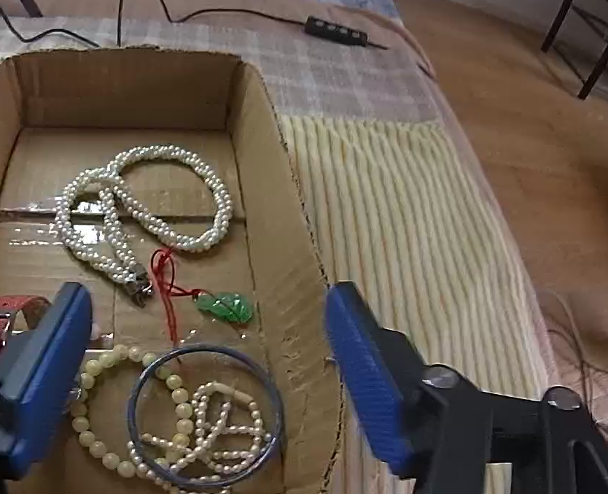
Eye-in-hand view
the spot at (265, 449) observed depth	19.6 centimeters
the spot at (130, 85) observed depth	26.6 centimeters
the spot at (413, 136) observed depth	36.2 centimeters
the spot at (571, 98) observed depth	136.1 centimeters
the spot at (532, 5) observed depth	161.8 centimeters
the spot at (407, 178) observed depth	33.4 centimeters
